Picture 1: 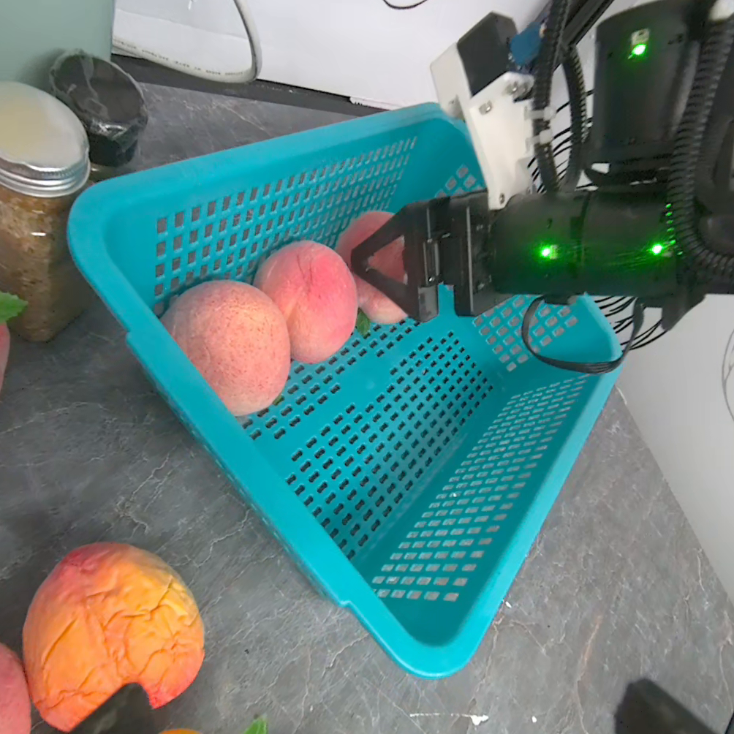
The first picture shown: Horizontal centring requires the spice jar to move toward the right.
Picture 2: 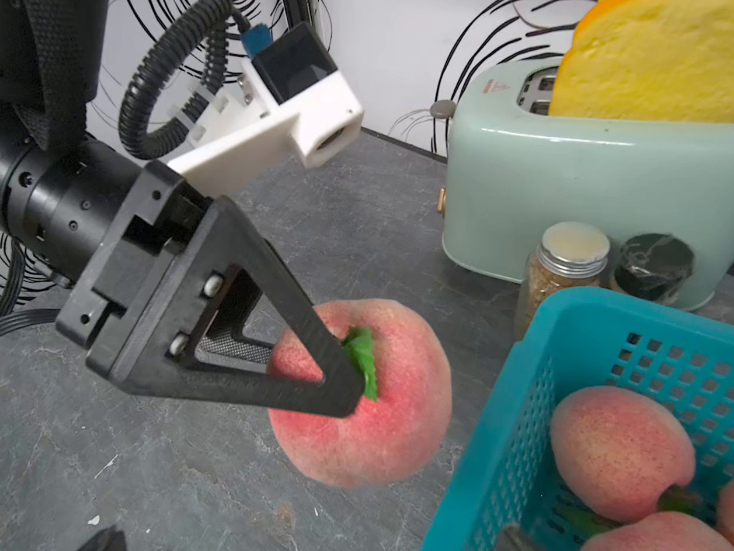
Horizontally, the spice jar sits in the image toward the right.
